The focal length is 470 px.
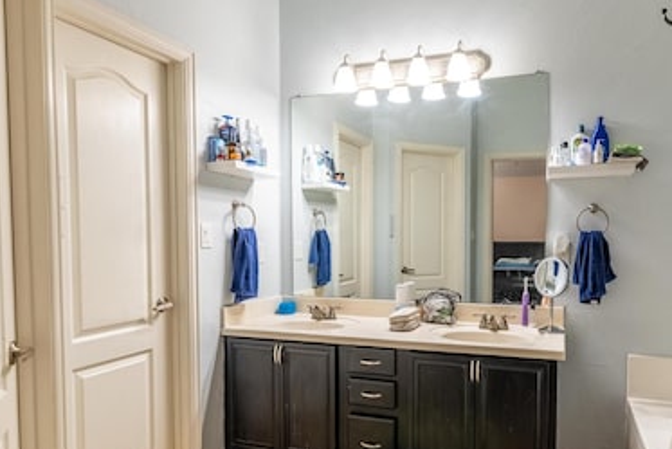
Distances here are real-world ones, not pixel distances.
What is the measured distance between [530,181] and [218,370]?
6.33ft

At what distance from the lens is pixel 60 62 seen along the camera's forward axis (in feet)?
6.47

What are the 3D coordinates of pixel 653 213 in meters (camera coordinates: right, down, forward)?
(1.58, -0.06, 2.13)

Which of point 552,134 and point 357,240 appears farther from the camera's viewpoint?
point 357,240

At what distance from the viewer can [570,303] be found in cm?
230

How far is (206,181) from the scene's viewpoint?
98.3 inches

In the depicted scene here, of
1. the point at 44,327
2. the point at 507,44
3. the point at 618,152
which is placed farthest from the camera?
the point at 507,44

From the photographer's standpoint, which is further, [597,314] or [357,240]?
[357,240]

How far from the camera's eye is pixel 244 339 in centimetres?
258

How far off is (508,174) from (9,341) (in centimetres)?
217

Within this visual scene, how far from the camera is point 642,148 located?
2.15m

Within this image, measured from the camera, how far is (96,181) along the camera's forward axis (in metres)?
2.09

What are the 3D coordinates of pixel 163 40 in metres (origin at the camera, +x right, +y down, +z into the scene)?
(-0.71, -0.78, 2.27)

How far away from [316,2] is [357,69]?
49 cm

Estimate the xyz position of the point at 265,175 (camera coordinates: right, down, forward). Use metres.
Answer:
(-0.35, -0.26, 2.76)

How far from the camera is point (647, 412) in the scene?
1.90 meters

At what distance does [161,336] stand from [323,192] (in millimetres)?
1211

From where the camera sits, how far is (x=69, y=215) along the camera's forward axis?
1.95 meters

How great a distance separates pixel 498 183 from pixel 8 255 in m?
2.08

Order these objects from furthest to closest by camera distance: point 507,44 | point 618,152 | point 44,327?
1. point 507,44
2. point 618,152
3. point 44,327

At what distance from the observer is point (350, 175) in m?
2.94

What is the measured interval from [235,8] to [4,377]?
2.07 metres

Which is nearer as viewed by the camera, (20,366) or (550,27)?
(20,366)
